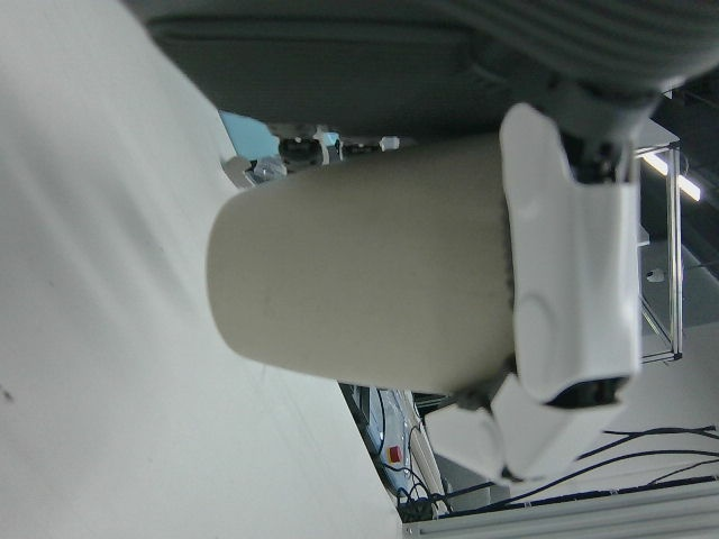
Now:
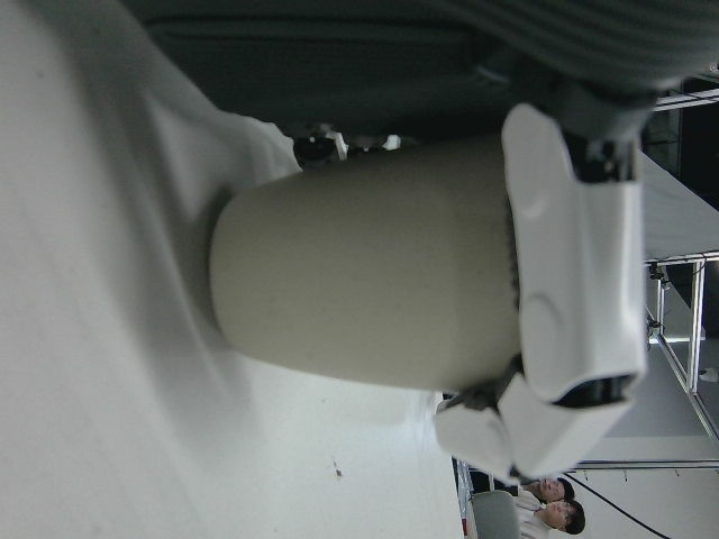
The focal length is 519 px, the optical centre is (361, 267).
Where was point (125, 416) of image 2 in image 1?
out of view
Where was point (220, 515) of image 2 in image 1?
out of view
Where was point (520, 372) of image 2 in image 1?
on the gripper
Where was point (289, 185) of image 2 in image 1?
moved
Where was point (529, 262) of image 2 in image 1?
moved
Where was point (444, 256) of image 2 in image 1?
moved
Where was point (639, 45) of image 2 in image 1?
on the gripper
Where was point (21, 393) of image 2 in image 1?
out of view
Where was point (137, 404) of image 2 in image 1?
out of view
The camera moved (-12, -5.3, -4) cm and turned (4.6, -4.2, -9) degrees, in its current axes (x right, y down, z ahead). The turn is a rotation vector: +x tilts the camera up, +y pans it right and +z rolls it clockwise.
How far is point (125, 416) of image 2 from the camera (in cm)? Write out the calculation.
Same point in image 1: out of view, so can't triangulate
Estimated depth ≈ 11.9 cm
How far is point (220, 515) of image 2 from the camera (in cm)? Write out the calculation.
Same point in image 1: out of view, so can't triangulate
Estimated depth ≈ 15.2 cm
